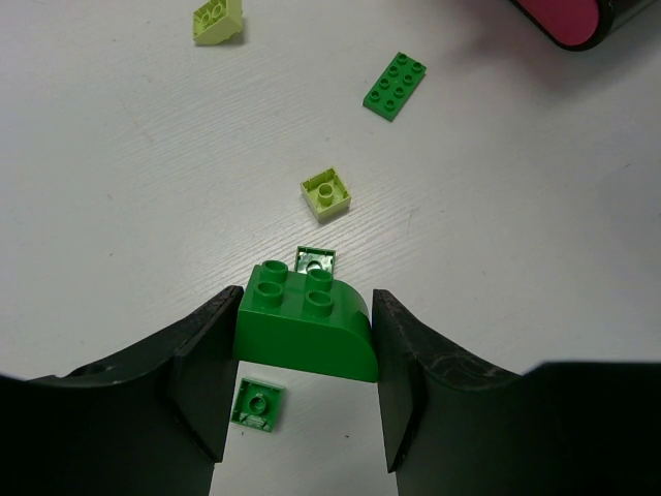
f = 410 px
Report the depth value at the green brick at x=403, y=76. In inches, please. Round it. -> Roughly 15 in.
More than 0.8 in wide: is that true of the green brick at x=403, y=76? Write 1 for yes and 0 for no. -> 1
